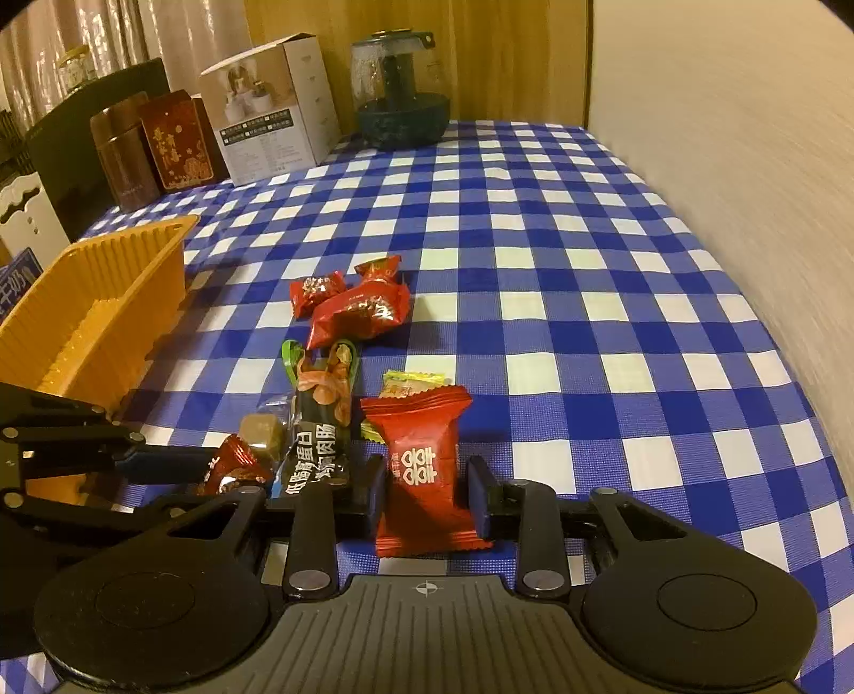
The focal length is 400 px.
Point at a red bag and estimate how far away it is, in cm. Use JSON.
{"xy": [309, 292], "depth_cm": 25.5}
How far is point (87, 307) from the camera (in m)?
0.319
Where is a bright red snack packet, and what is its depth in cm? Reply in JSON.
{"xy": [419, 521], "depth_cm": 12.8}
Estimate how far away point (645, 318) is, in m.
0.230
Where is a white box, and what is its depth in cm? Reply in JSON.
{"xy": [268, 97], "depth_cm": 38.5}
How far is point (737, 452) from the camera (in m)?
0.159
